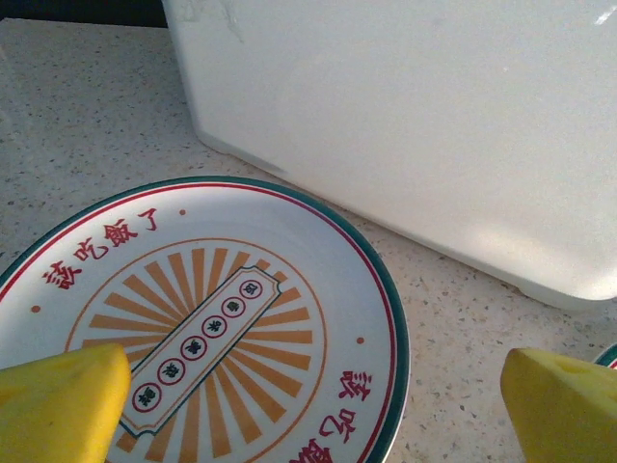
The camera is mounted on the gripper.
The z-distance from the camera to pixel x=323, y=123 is 18.9 centimetres.
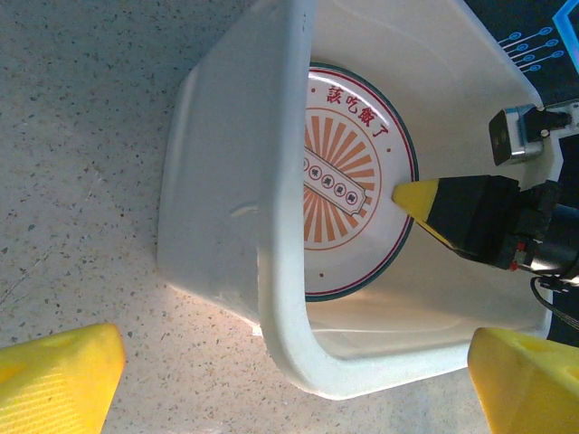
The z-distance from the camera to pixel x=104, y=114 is 24.8 centimetres.
